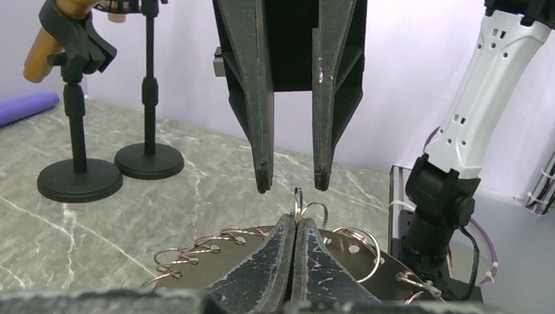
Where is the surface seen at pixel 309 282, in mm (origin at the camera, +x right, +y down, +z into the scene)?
(7, 27, 84)

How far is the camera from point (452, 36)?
27.80 inches

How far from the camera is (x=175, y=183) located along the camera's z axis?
0.660 metres

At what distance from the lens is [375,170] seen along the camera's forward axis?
854 millimetres

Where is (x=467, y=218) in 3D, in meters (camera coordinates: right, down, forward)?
(0.249, 0.080, 0.500)

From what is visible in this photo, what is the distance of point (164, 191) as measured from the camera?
0.637m

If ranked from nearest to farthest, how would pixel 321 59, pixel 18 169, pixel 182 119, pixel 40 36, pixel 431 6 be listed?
pixel 321 59
pixel 40 36
pixel 18 169
pixel 431 6
pixel 182 119

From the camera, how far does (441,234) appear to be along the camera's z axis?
528 millimetres

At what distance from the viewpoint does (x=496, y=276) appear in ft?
1.798

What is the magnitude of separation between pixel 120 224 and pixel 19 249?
11.2 centimetres

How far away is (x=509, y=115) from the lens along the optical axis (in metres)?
0.738

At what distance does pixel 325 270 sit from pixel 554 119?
2.733 ft

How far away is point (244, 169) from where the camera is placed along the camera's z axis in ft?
2.415

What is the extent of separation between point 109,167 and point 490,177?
723mm

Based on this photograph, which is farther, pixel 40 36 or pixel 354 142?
pixel 354 142

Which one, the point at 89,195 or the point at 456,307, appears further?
the point at 89,195

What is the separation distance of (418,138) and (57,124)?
696mm

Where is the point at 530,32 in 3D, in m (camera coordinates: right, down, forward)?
(0.274, -0.135, 0.413)

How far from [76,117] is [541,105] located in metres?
0.794

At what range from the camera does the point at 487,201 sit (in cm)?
76.1

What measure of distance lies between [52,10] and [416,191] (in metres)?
0.496

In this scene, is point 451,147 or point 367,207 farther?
point 367,207

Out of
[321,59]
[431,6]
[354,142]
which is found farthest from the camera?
[354,142]
